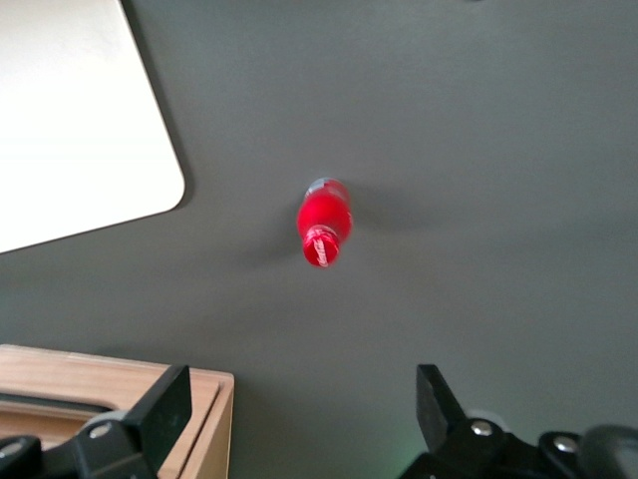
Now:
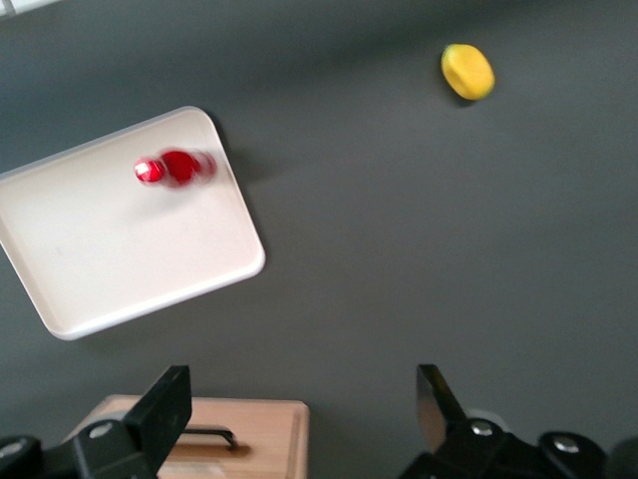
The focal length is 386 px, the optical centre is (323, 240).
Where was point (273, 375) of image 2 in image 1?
[194, 339]
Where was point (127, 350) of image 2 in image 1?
[3, 292]
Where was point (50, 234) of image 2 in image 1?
out of view
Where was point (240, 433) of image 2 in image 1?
hidden
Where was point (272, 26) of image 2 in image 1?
out of view
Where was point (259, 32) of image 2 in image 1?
out of view
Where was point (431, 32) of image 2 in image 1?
out of view
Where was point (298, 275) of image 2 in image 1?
[229, 214]
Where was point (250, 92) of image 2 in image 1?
out of view
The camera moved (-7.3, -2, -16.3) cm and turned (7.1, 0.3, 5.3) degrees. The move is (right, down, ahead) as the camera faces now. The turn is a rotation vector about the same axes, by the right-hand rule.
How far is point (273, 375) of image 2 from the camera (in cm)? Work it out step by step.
In image 1: (194, 339)
Lens distortion: small
Without the rotation = (194, 339) rotated by (-7.1, -0.3, -5.3) degrees = (199, 404)
Disparity in x = 199 − 273 = -74 px
Pixels from centre = 199 − 323 = -124 px
Depth = (focal length × move right − pixels from centre × move ahead) ÷ disparity = (386 × (-7.3) − (-124) × (-16.3)) ÷ (-74) = (-2817.8 − 2021.2) ÷ (-74) = -4839 ÷ (-74) = 65.4 cm
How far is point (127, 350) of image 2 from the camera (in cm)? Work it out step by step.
In image 1: (3, 292)
Lens distortion: small
Without the rotation = (3, 292) rotated by (-7.1, -0.3, -5.3) degrees = (-1, 373)
Disparity in x = -1 − 127 = -128 px
Pixels from centre = -1 − 323 = -324 px
Depth = (focal length × move right − pixels from centre × move ahead) ÷ disparity = (386 × (-7.3) − (-324) × (-16.3)) ÷ (-128) = (-2817.8 − 5281.2) ÷ (-128) = -8099 ÷ (-128) = 63.3 cm
